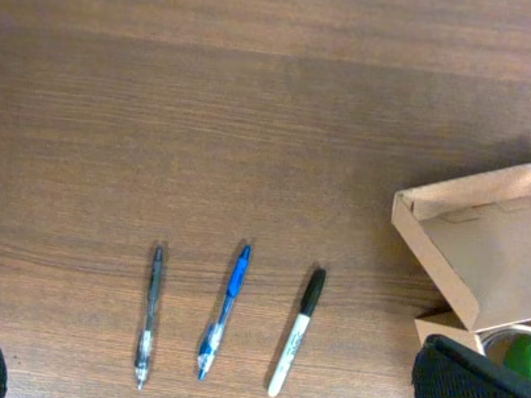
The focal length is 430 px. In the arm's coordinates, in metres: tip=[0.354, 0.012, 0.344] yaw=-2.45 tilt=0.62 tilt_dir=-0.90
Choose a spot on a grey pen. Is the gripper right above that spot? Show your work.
Grey pen: pixel (148, 334)
Where the gripper would land: (209, 295)
Offset right in the picture ≈ -0.062 m
Offset up in the picture ≈ -0.039 m
Picture right, in the arm's axes = (cos(yaw), sin(yaw)) = (cos(-2.45), sin(-2.45)) = (-0.770, -0.638)
Picture up, in the arm's axes = (-sin(yaw), cos(yaw)) = (0.638, -0.770)
Move = offset right × picture right + offset up × picture up = -0.062 × (-0.770, -0.638) + (-0.039) × (0.638, -0.770) = (0.023, 0.070) m
New position = tip + move = (0.354, 0.012) + (0.023, 0.070) = (0.377, 0.082) m
Length of the move = √(0.023² + 0.070²) = 0.074 m
Lined up (within 0.02 m)? 0.074 ≥ 0.02, so no
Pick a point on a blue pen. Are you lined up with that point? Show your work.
Blue pen: pixel (208, 349)
Where the gripper would land: (209, 295)
Offset right in the picture ≈ 0.000 m
Offset up in the picture ≈ -0.053 m
Picture right, in the arm's axes = (cos(yaw), sin(yaw)) = (cos(-2.45), sin(-2.45)) = (-0.770, -0.638)
Picture up, in the arm's axes = (-sin(yaw), cos(yaw)) = (0.638, -0.770)
Move = offset right × picture right + offset up × picture up = 0.000 × (-0.770, -0.638) + (-0.053) × (0.638, -0.770) = (-0.034, 0.041) m
New position = tip + move = (0.354, 0.012) + (-0.034, 0.041) = (0.320, 0.053) m
Length of the move = √((-0.034)² + 0.041²) = 0.053 m
Lined up (within 0.02 m)? 0.053 ≥ 0.02, so no
